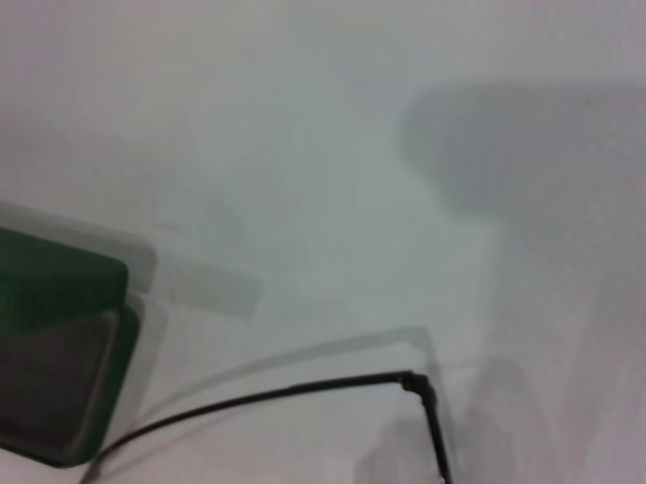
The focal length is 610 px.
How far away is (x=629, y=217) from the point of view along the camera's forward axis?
0.253 meters

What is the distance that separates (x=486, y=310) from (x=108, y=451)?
0.171m

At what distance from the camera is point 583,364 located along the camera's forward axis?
9.61 inches

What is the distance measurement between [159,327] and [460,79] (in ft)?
0.570

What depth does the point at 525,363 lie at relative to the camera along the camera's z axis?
0.247 meters

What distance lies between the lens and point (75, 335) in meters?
0.266

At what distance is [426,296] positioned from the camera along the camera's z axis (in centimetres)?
25.8

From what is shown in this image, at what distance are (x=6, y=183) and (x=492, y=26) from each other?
23.9 cm

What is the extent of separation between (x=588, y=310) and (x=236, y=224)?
15.3 centimetres

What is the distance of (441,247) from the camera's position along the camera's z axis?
26.1cm

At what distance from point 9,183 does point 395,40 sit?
195 millimetres

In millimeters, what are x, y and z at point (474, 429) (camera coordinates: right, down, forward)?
(58, 74, 244)

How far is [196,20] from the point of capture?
0.300m

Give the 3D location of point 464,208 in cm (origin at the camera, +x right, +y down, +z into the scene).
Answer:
(5.8, -1.5, 26.3)

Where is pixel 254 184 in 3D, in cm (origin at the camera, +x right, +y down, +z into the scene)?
(-3.4, -2.7, 27.9)

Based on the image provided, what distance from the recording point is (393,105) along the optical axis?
0.277 metres

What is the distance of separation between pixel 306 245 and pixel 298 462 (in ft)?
0.297

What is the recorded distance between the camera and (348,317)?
0.854ft
